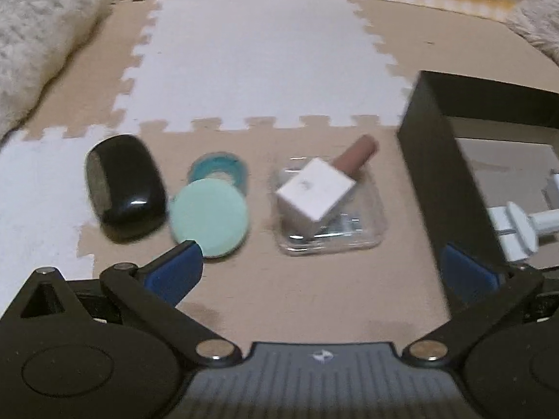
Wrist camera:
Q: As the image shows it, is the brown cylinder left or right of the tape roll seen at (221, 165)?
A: right
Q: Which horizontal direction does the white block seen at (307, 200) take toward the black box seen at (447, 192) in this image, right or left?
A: right
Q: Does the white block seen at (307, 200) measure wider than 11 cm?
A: no
